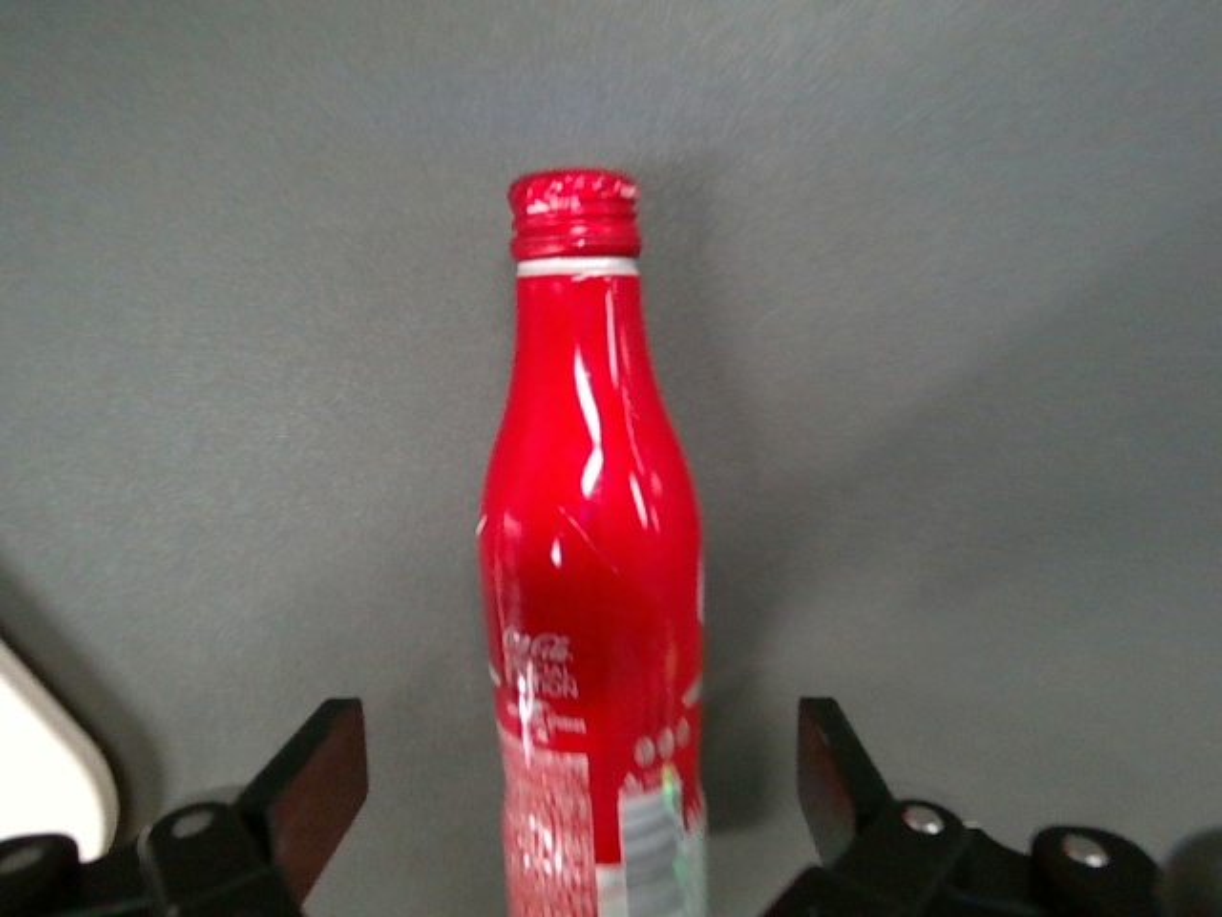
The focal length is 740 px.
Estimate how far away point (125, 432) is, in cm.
18.8
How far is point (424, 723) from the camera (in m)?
0.20
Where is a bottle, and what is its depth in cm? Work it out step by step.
Location: (571, 772)
Endpoints: (480, 545), (699, 542)
Size in pixels = √((699 - 480)² + (545 - 542)²) = 219 px
Actual size ≈ 4.4 cm
Depth = focal length × actual size / size in pixels = 740 × 4.4 / 219 = 14.9 cm
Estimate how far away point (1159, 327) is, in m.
0.18
